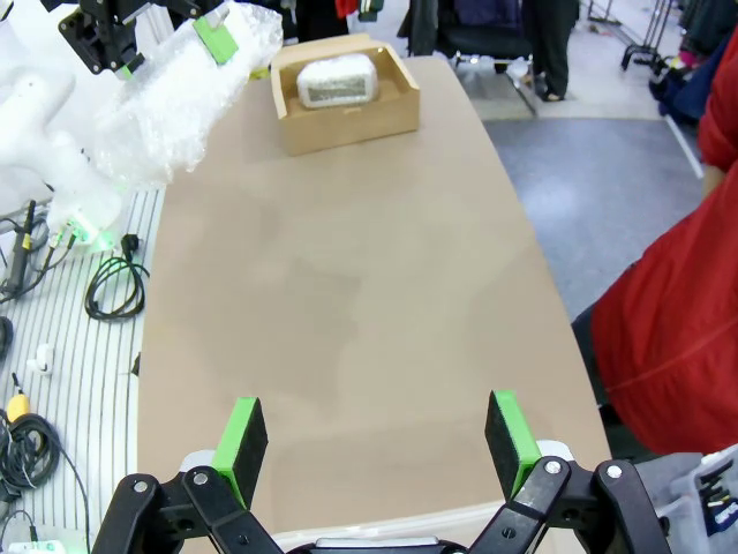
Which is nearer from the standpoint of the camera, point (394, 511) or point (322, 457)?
point (394, 511)

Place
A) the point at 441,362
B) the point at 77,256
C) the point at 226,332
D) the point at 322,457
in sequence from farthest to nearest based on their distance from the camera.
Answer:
the point at 77,256
the point at 226,332
the point at 441,362
the point at 322,457

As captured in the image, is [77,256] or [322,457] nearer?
[322,457]

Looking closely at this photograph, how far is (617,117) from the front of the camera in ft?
7.029

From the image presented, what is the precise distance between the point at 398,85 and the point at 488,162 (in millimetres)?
243

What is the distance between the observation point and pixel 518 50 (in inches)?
72.78

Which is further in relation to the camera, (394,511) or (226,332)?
(226,332)

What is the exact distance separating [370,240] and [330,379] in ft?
0.698

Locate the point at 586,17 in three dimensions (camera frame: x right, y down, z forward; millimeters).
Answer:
(1989, -2439, 2923)

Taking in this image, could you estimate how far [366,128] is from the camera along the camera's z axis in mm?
698

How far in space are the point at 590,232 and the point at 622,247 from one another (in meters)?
0.167

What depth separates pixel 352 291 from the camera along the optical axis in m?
0.569

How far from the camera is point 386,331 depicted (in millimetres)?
535

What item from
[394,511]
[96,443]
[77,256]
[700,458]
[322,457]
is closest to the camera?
[394,511]

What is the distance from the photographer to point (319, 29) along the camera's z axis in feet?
5.257

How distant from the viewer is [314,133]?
26.90 inches

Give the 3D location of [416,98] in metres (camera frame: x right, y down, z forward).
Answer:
(0.081, -0.315, 0.663)

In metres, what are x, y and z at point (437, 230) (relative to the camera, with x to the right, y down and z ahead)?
(0.101, -0.080, 0.612)

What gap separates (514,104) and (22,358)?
2.510 meters

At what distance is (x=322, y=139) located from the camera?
2.293 feet

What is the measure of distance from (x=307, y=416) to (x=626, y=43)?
3891 millimetres

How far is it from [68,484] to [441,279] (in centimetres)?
73.5

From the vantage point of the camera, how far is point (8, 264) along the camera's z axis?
2.556 feet
